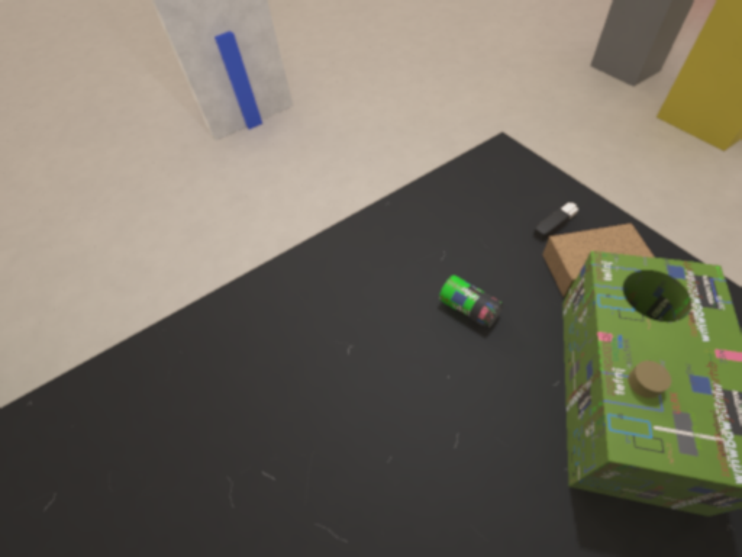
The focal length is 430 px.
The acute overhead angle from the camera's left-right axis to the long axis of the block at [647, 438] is 77°.
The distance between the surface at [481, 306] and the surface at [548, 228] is 5 inches.
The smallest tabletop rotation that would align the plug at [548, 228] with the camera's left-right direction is 39°.
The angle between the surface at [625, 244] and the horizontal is 0°.
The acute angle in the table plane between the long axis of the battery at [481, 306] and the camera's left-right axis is 40°.
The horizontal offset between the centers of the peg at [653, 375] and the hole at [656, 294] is 3 inches.
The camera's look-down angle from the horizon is 54°.
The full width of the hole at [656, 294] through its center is 2 inches.
